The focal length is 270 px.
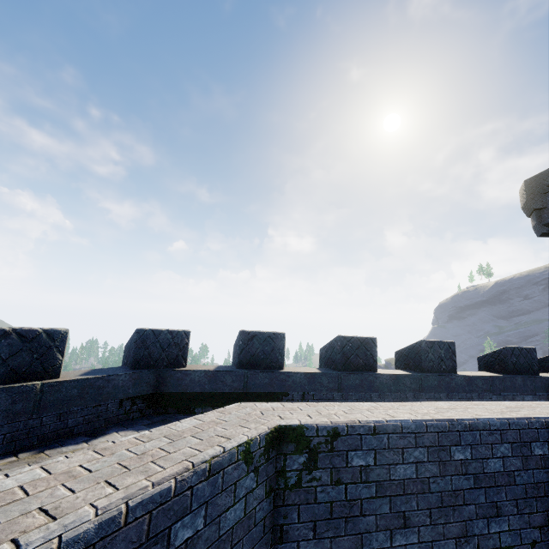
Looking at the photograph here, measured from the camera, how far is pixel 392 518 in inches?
140

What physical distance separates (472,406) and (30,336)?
7.90m

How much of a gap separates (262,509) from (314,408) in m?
1.45

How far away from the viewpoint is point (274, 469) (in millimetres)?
3275

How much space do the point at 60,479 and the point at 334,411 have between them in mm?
3264

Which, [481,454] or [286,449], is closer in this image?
[286,449]

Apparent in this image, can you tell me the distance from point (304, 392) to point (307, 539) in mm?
4297

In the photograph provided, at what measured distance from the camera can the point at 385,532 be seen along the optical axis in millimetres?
3494

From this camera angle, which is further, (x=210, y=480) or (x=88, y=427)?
(x=88, y=427)

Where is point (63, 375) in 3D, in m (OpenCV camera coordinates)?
(-4.21, 2.01, 5.46)

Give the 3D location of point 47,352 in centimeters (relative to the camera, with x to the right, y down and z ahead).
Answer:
(-415, 142, 502)

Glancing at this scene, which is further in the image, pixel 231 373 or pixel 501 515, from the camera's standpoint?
pixel 231 373

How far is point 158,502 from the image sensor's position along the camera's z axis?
200 cm

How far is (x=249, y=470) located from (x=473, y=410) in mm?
3980

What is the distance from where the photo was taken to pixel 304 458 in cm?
342

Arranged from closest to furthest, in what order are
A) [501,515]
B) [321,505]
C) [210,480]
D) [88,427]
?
[210,480] → [321,505] → [501,515] → [88,427]

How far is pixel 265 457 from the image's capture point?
3.14 meters

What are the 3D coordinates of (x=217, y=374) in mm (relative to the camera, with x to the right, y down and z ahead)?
(-1474, 2583, 7094)

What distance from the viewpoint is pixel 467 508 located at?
3.81 meters

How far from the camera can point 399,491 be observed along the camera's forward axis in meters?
3.63

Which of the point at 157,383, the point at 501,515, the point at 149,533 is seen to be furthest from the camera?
the point at 157,383

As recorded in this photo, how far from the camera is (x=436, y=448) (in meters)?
3.86

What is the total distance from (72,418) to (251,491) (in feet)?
13.9
